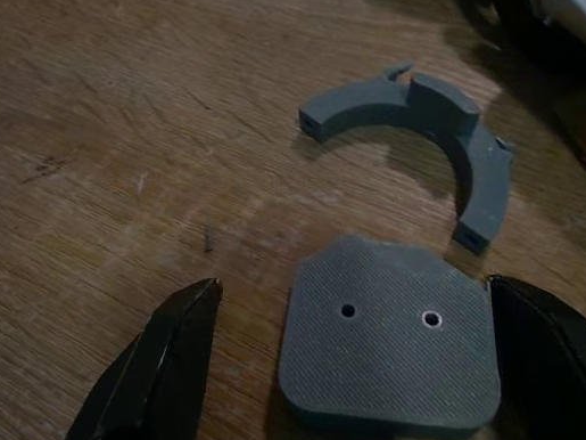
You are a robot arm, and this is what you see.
1. I'd like the distance from the camera to the grey curved plastic bracket located at (421, 130). Give it in millimetres.
134 millimeters
2. Taking 60 millimeters as the threshold, is the surface at (48, 357) beyond it from the camera?
yes
3. If I drew a straight line from the grey curved plastic bracket located at (421, 130) to the surface at (48, 357), how long would it be (millimetres)?
113 millimeters
4. Estimate depth: the surface at (422, 334). Give it in millimetres.
86 millimeters
5. whether the surface at (360, 426) is farther from the viewer than the surface at (161, 157)
no
6. How far back from the lens is the surface at (467, 262) (millimetres)?
113 millimeters
7. Quick one: depth of the surface at (419, 429) (millimetres)?
83 millimeters
